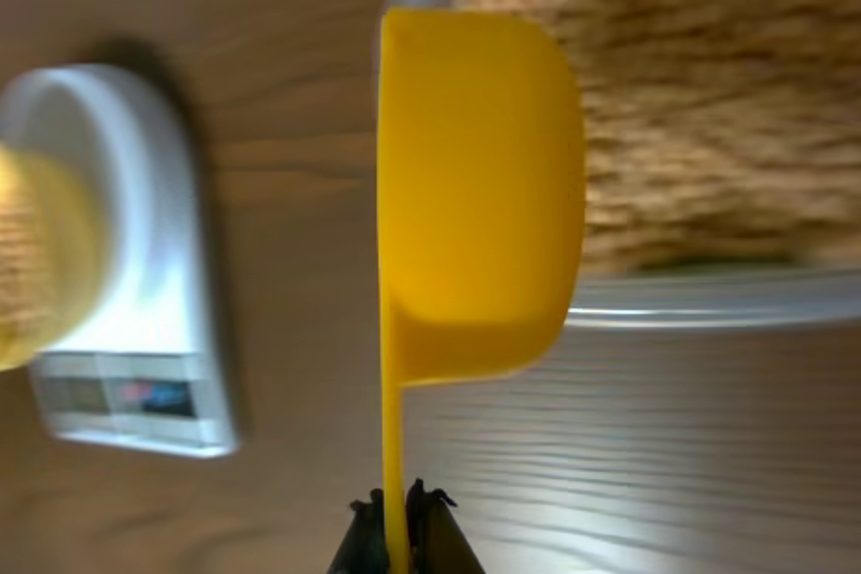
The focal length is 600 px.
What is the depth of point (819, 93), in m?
0.157
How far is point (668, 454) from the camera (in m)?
0.231
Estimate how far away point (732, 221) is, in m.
0.168
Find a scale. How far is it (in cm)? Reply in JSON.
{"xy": [132, 389], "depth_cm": 35.1}
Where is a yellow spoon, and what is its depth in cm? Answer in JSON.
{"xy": [477, 99], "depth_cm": 9.4}
